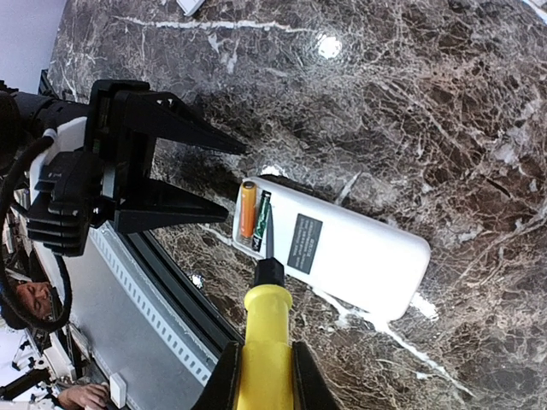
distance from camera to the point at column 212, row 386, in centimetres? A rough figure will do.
6 centimetres
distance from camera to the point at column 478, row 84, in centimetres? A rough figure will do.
12 centimetres
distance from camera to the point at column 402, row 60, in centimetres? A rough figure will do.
14 centimetres
